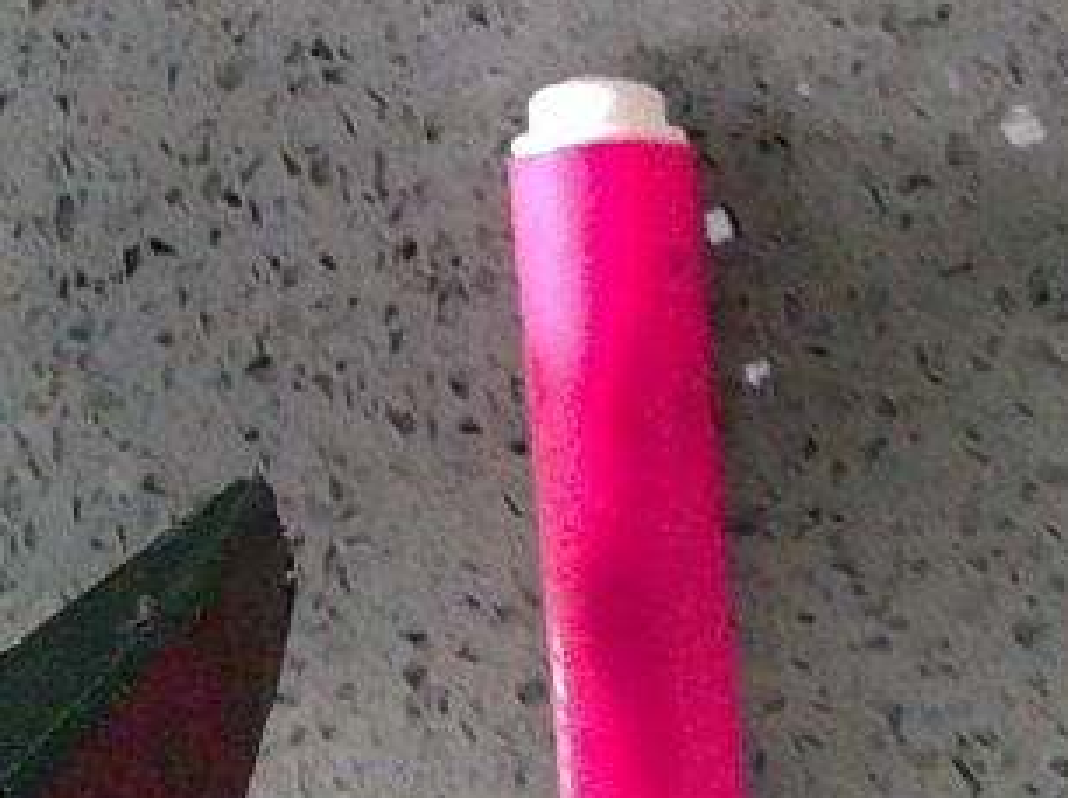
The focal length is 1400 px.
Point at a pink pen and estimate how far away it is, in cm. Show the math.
Location: (639, 691)
Opposite edges: (541, 567), (723, 554)
Span in pixels = √((723 − 541)² + (567 − 554)²) = 182 px
Actual span ≈ 1.5 cm
Depth = focal length × actual span ÷ span in pixels = 1400 × 1.5 ÷ 182 = 11.5 cm
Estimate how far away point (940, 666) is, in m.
0.123
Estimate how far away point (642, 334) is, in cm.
11.2
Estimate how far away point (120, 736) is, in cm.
7.6
